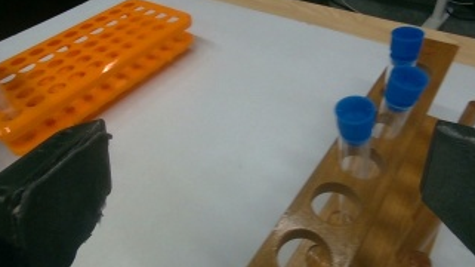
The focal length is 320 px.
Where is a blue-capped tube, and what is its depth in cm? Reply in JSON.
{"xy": [355, 109], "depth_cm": 13.9}
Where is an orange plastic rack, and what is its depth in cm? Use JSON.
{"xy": [70, 74], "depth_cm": 32.6}
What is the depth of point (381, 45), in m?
0.384
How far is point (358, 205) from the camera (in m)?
0.149
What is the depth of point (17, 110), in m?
0.290
